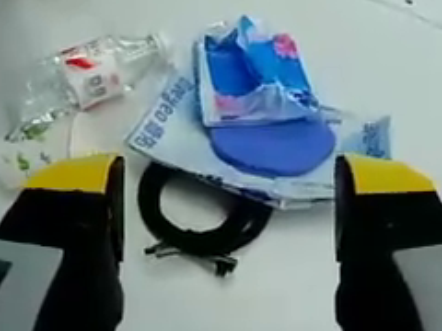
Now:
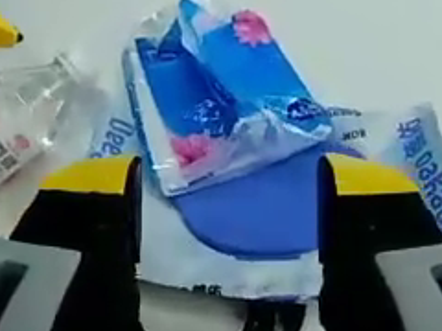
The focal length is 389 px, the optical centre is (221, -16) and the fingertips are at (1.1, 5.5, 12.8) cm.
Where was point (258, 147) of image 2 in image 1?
[268, 109]
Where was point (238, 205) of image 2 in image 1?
[248, 140]
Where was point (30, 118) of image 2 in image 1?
[124, 67]
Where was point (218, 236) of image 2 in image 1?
[232, 153]
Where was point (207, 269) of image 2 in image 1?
[217, 171]
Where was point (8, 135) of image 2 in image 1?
[107, 72]
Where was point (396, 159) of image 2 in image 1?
[356, 142]
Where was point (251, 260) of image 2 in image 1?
[247, 172]
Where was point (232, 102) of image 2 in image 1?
[261, 80]
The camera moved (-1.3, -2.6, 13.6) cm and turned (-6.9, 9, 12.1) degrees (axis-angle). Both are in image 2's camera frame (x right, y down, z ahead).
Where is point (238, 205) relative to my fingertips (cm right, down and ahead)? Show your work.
Same point in image 1: (248, 140)
Lens distortion: too large to triangulate
Estimated depth ≈ 17.7 cm
Right of the camera ≈ 0.9 cm
Down from the camera ≈ 11.4 cm
From the fingertips = (right, down, depth) - fingertips = (0.9, 11.4, 17.7) - (1.1, 5.5, 12.8) = (-0.2, 5.9, 4.9) cm
Would closing now pinch that exact spot? no
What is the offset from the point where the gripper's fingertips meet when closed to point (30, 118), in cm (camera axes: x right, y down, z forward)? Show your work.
Same point in image 1: (124, 67)
Lens distortion: too large to triangulate
Estimated depth ≈ 21.9 cm
Right of the camera ≈ -12.4 cm
Down from the camera ≈ 8.7 cm
From the fingertips = (right, down, depth) - fingertips = (-12.4, 8.7, 21.9) - (1.1, 5.5, 12.8) = (-13.5, 3.2, 9.1) cm
Would closing now pinch that exact spot? no
